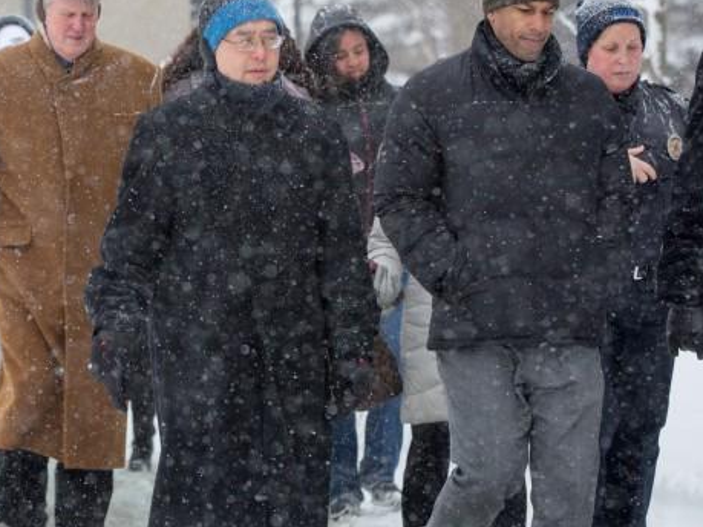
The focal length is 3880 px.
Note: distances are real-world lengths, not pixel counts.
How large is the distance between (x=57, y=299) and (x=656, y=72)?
23.9 metres

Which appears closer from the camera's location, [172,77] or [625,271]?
[625,271]

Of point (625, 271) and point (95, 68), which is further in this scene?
point (95, 68)

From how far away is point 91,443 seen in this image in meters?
14.3

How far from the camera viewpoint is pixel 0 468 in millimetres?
15177

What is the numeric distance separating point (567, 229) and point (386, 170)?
24.5 inches

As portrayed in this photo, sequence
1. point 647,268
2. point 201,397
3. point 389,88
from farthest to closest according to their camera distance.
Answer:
point 389,88 > point 647,268 > point 201,397

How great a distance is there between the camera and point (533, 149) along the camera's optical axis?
11.8m

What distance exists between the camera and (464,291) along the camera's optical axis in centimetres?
1170

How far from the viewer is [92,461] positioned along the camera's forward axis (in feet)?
47.0

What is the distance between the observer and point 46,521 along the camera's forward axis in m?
17.3

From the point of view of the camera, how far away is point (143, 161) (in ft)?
37.8

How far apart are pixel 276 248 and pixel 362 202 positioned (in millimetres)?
5461

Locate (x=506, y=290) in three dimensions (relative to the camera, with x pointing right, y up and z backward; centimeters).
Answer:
(46, -8, -1162)

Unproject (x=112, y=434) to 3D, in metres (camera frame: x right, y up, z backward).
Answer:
(-0.88, -0.63, -14.34)

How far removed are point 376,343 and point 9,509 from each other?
149 inches

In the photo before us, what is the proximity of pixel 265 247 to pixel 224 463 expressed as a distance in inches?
25.8

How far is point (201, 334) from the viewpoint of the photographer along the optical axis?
37.2ft

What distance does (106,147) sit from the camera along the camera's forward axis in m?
14.6

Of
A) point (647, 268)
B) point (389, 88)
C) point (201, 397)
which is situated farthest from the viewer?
point (389, 88)

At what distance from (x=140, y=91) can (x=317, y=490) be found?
3809 mm

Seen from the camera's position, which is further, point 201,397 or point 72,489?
point 72,489

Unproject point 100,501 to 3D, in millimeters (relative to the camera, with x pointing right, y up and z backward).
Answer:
(-956, -907, -14759)
